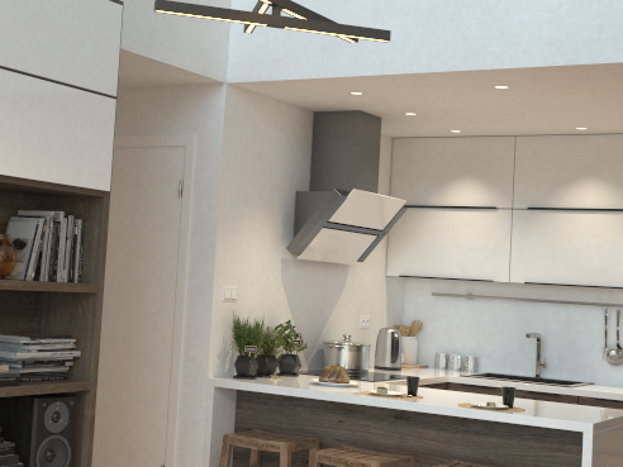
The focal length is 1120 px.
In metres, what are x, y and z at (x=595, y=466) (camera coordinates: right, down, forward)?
(1.21, 0.99, 4.92)

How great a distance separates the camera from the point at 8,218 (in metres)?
4.51

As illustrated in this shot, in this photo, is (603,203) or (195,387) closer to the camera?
(195,387)

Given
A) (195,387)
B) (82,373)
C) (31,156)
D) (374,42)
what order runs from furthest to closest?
(195,387) → (374,42) → (82,373) → (31,156)

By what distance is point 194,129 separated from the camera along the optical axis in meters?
5.98

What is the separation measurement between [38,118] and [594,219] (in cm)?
399

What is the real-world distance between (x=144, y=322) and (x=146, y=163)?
34.1 inches

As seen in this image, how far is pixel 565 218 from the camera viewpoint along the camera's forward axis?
7.11 meters

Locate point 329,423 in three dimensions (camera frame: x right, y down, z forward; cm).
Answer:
(9, 96, 572)

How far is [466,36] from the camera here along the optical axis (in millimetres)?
5263

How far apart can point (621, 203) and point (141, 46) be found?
128 inches

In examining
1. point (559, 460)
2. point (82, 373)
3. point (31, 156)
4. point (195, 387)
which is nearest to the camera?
point (31, 156)

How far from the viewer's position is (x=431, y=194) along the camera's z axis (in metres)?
7.56

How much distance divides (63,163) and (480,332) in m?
4.06

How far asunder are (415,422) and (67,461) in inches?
71.4

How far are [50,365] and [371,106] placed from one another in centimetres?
276

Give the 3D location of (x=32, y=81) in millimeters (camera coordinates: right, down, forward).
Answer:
(-1045, -568, 4133)

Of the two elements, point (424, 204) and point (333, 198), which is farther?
point (424, 204)

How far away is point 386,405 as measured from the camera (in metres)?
5.33

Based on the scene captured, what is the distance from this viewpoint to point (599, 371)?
7269mm

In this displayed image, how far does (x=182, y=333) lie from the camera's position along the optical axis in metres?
5.92

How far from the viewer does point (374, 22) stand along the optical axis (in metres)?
5.50
